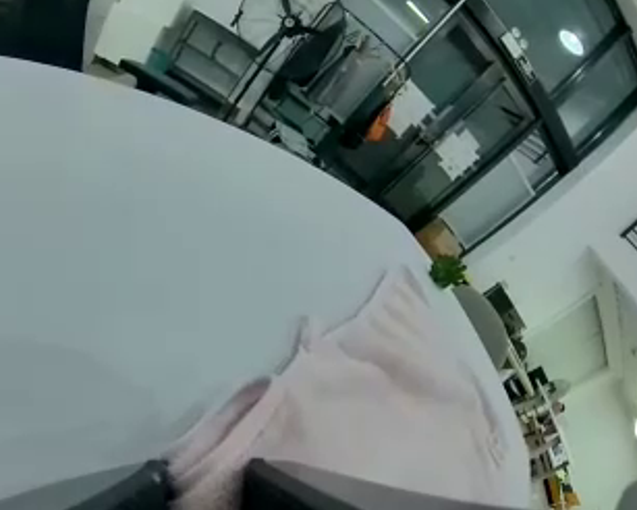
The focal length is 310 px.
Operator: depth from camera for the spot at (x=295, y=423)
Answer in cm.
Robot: Its depth is about 13.7 centimeters.
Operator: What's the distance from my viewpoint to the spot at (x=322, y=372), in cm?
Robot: Looks like 17.5 centimeters.
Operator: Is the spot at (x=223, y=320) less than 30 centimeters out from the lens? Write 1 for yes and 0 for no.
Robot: 1
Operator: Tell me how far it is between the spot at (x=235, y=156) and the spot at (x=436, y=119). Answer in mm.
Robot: approx 3889 millimeters
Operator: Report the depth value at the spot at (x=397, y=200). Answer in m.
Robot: Close to 4.167 meters.
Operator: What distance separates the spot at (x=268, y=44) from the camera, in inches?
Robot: About 86.3 inches.
